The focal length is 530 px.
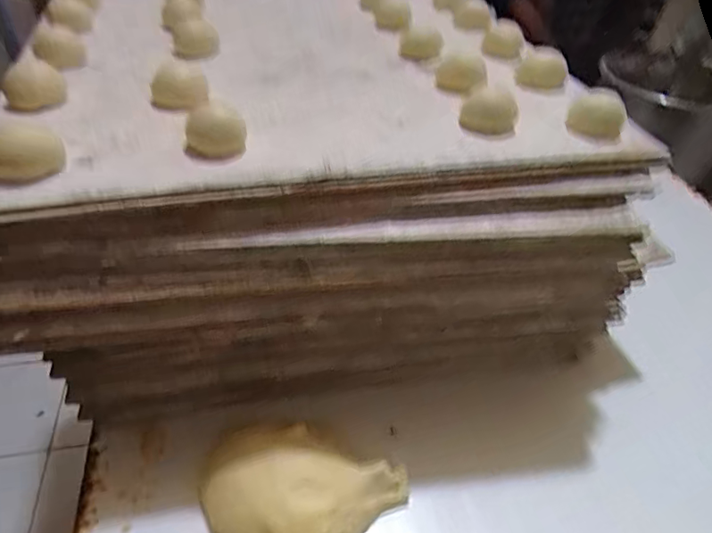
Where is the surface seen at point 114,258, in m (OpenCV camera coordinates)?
(-0.181, -0.006, 0.397)

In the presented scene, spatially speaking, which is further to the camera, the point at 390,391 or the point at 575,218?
the point at 390,391

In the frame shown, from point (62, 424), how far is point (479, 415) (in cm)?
117.0

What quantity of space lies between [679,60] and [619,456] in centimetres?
186.0

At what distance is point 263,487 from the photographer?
460mm

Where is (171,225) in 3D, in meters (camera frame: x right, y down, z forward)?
(-0.137, -0.030, 0.392)

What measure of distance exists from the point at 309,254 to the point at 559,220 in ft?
0.71

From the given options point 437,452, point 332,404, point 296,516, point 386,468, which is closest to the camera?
point 296,516

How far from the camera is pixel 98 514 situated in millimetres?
491

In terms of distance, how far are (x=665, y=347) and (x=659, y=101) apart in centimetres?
158.4

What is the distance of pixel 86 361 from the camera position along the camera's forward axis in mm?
472

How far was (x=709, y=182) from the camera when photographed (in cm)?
213.2

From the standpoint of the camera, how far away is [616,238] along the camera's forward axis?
455 mm

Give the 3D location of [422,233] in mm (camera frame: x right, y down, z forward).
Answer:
(54, -27, 430)

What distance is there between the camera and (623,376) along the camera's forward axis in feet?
2.15

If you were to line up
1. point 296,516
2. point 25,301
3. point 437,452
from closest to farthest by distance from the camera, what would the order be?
point 25,301 < point 296,516 < point 437,452

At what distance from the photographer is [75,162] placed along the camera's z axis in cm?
40.2

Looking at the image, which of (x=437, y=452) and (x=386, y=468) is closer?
(x=386, y=468)

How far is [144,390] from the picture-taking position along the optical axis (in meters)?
0.52

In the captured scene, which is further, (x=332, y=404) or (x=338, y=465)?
(x=332, y=404)

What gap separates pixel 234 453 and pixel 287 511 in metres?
0.08

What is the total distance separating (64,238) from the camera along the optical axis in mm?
383

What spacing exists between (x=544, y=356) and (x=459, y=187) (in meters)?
0.30
